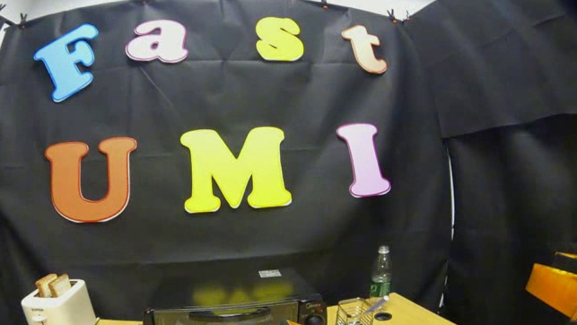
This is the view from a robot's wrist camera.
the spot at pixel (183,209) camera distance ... 0.798 meters.
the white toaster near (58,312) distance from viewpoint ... 0.363 meters.
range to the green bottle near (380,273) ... 0.682 meters.
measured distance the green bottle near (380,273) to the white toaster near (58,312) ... 0.784 meters.
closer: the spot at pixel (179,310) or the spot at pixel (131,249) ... The spot at pixel (179,310).
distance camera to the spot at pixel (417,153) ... 1.022 meters.
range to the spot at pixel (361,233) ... 0.911 meters.
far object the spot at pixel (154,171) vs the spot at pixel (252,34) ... The spot at pixel (252,34).
